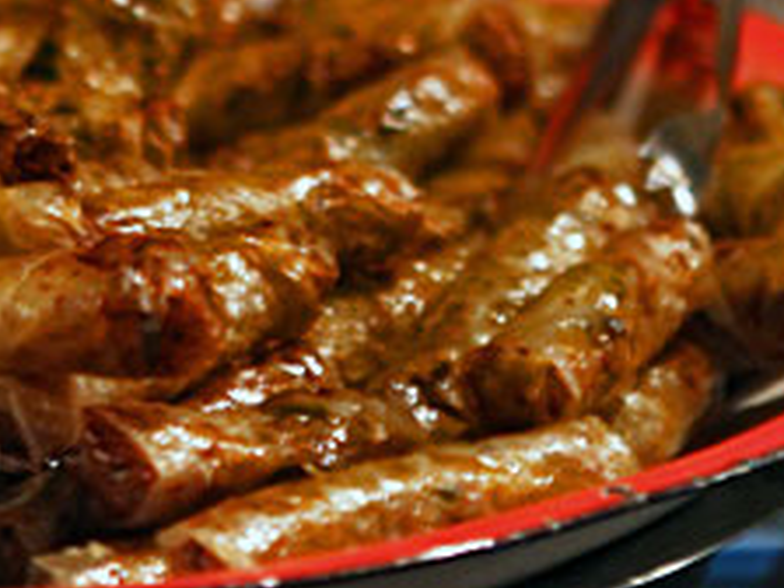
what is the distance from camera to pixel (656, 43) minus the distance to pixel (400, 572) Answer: 8.3 inches.
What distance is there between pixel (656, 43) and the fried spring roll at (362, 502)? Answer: 8.0 inches.
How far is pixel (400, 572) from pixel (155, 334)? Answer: 2.3 inches.
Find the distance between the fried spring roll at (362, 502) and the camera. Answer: 25.0 inches.
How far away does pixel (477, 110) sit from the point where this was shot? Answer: 29.7 inches.
